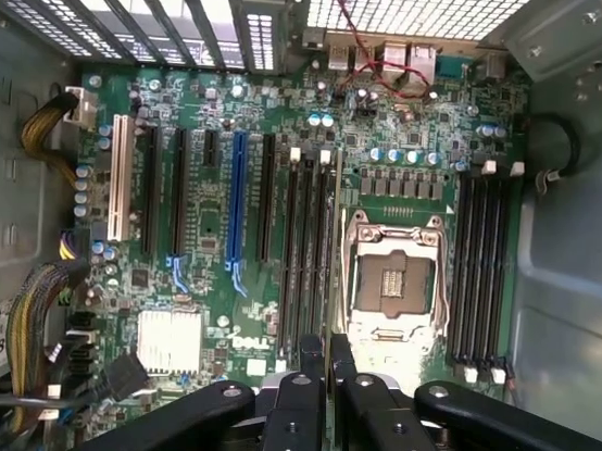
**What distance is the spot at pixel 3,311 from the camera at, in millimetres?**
239 millimetres.

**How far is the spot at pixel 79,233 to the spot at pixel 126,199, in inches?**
1.5 inches.

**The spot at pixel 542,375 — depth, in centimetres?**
28.0 centimetres.

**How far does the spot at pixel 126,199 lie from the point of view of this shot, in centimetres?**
29.3 centimetres.

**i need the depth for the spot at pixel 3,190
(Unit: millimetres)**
231 millimetres.

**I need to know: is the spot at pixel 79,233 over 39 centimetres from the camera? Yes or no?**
No.

